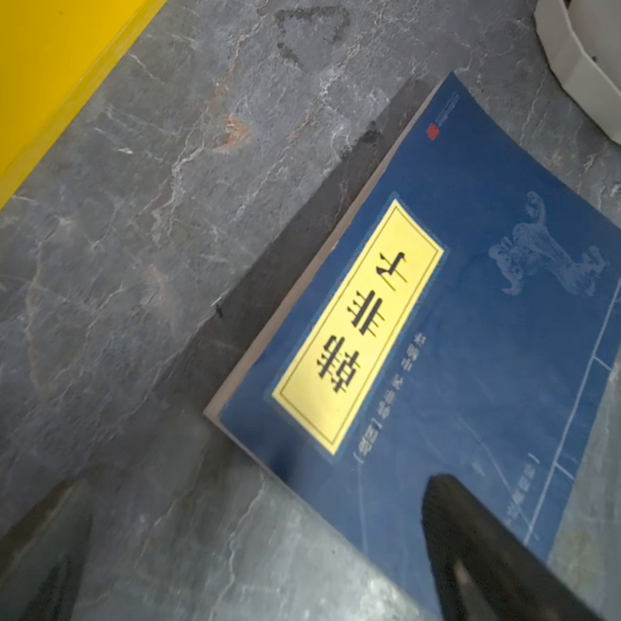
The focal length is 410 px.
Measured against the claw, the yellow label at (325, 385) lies right.
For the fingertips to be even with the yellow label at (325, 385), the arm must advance 4.7 cm.
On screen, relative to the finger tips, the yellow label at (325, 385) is higher.
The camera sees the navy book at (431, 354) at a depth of 15.8 cm.
